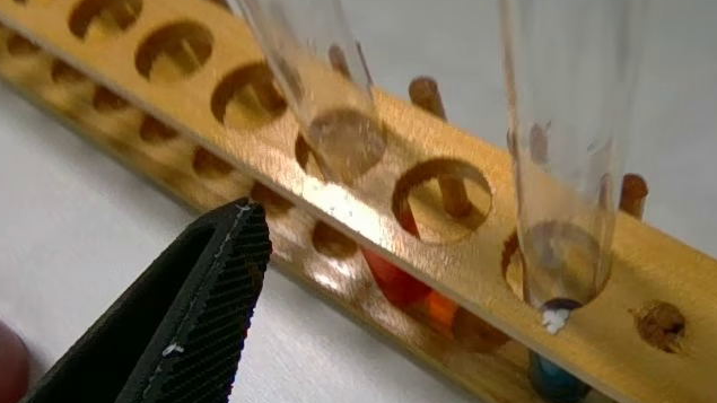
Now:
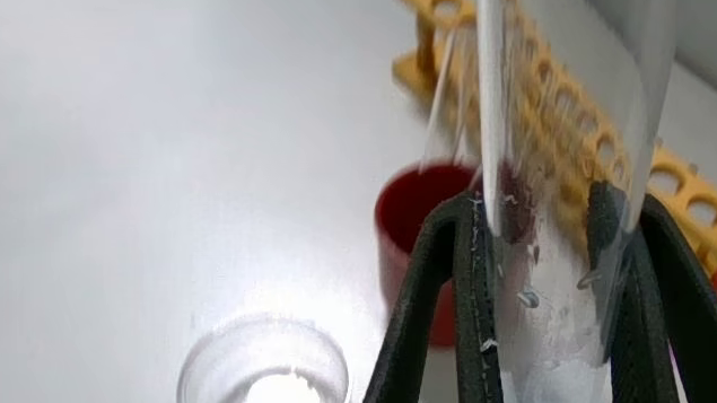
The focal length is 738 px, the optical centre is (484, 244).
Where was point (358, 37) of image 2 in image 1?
out of view
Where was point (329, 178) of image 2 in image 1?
out of view
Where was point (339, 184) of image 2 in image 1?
out of view
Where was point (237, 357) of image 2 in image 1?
out of view
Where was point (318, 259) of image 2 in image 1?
out of view
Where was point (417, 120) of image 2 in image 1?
out of view
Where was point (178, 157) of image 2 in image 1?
out of view
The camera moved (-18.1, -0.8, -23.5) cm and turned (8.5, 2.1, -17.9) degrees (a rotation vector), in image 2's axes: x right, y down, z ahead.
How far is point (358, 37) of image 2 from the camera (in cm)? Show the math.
In image 1: out of view, so can't triangulate
Depth by eye ≈ 62.5 cm
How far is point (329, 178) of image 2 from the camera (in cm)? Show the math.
In image 1: out of view, so can't triangulate
Depth by eye ≈ 52.3 cm
